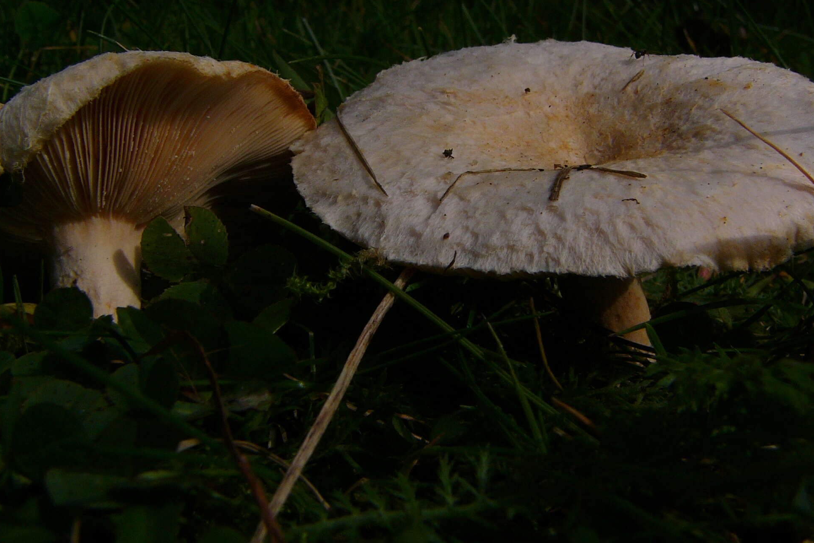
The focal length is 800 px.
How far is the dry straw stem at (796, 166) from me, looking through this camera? 130 mm.
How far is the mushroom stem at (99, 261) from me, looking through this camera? 153 mm.
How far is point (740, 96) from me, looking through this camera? 152 mm.
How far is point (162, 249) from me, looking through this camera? 147 mm.
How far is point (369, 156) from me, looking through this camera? 147 mm.
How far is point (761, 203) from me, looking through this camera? 124 mm.
